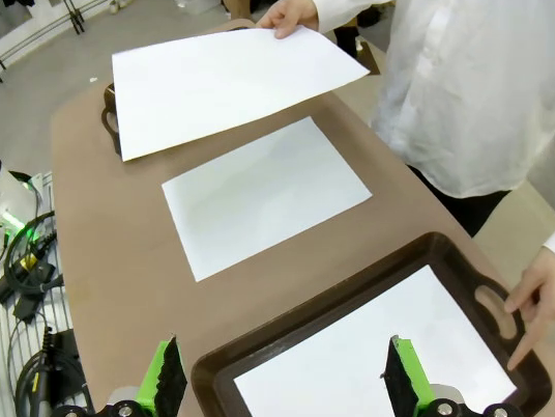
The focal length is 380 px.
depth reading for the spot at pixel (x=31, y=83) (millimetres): 2936
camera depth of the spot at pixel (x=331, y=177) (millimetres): 595
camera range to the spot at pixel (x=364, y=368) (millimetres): 420
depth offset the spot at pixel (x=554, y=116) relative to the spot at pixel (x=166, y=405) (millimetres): 373
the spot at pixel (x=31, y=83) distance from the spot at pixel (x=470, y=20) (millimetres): 3769
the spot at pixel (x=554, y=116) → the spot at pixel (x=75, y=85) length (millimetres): 3175
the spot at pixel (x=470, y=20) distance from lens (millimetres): 439
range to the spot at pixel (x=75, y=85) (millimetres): 2673
